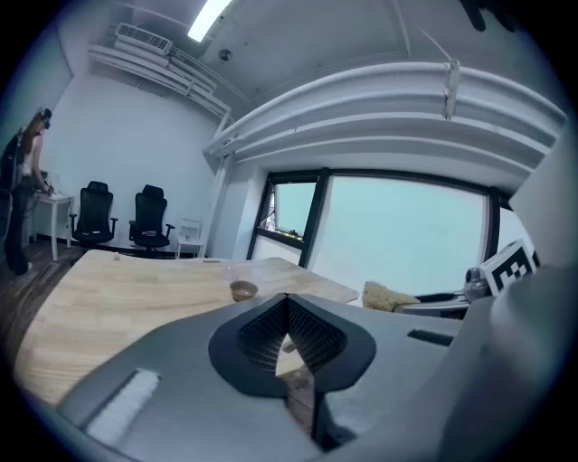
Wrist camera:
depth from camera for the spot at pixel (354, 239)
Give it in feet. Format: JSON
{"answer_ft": 4.1}

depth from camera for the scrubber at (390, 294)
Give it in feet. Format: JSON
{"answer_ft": 0.5}

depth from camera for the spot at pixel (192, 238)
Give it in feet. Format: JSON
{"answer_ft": 6.9}

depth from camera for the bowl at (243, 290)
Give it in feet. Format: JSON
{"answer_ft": 1.8}

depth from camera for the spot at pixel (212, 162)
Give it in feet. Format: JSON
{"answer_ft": 7.3}

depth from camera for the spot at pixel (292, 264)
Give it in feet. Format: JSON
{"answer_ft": 4.0}

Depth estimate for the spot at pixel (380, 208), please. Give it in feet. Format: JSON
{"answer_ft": 3.7}

